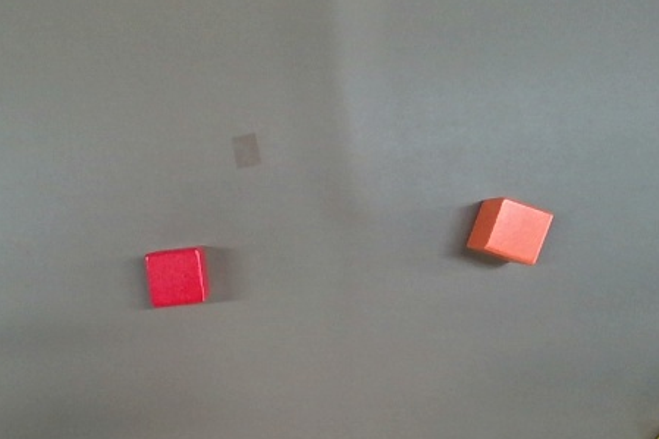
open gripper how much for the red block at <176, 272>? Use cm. 5cm.
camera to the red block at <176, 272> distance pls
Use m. 0.52m.
